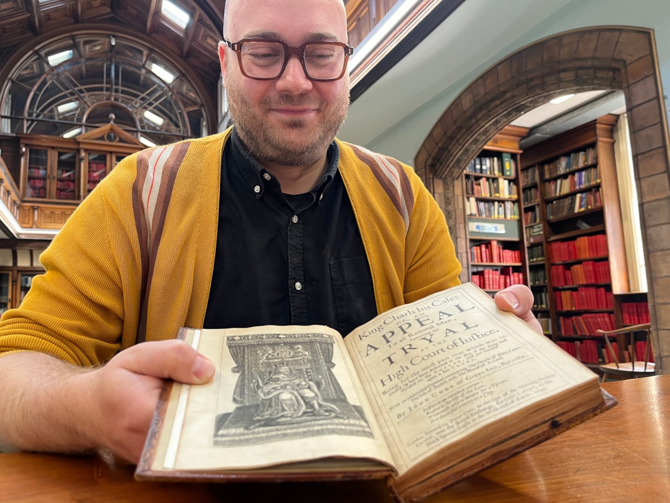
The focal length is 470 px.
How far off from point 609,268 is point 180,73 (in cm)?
1031

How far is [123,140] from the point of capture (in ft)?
43.2

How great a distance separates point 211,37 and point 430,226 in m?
10.2

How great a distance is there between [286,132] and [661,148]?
2.74 metres

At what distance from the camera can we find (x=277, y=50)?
3.56 ft

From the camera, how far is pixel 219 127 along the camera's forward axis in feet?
32.0

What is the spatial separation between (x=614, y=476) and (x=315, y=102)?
92cm

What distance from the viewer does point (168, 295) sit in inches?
39.4

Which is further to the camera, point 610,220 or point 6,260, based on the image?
point 6,260

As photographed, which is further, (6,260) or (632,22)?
(6,260)

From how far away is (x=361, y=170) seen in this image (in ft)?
4.31

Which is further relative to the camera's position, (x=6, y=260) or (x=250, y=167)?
(x=6, y=260)

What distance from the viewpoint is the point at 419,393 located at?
1.77 feet

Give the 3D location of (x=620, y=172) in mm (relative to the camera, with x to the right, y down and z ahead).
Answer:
(3877, -1072, 6336)

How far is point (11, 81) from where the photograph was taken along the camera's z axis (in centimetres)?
1094

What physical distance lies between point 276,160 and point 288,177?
73 mm

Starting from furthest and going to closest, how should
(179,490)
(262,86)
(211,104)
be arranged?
(211,104) → (262,86) → (179,490)

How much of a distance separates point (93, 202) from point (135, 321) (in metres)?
0.27

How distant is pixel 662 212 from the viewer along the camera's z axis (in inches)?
111

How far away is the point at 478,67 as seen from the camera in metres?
4.73

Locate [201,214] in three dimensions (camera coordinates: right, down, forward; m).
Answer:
(-0.30, -0.08, 1.07)

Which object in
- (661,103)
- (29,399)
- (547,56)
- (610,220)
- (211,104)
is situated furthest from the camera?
(211,104)

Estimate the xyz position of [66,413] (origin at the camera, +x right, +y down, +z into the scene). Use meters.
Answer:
(-0.33, 0.20, 0.57)
